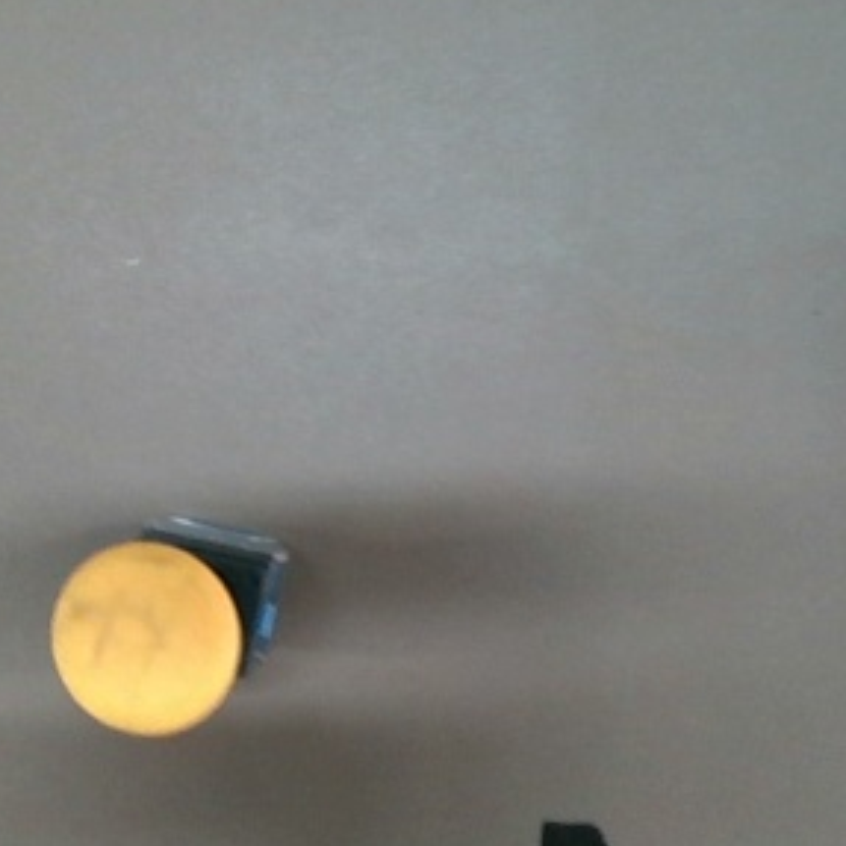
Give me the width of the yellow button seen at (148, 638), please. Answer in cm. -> Something like 4 cm.
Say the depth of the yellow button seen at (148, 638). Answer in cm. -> About 23 cm.
